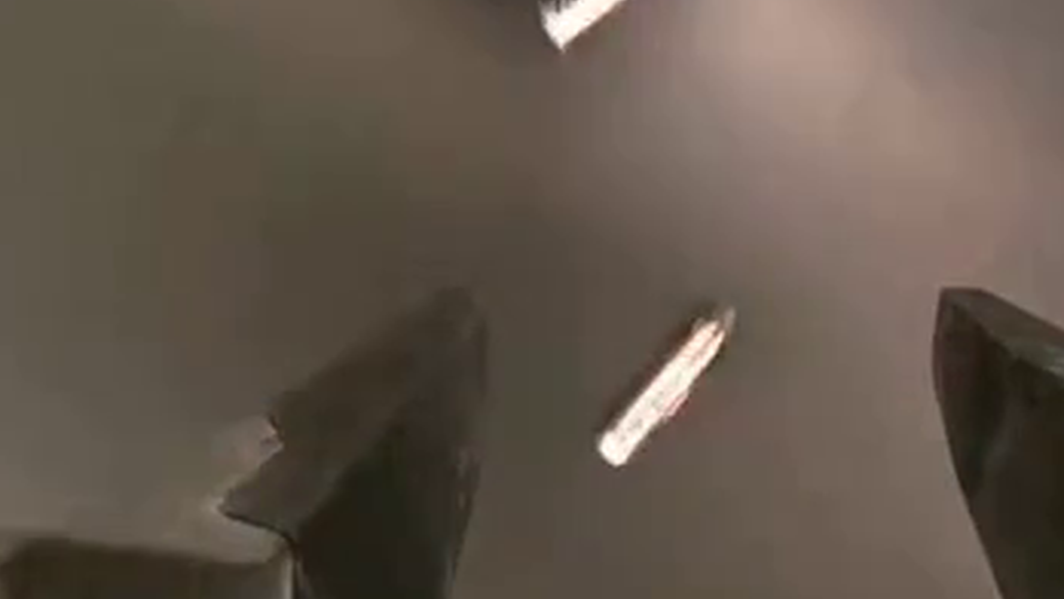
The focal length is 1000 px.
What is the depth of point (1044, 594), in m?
0.083
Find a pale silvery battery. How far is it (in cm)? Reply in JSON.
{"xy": [665, 386], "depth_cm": 25.3}
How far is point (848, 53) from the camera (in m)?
0.257
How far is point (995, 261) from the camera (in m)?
0.255
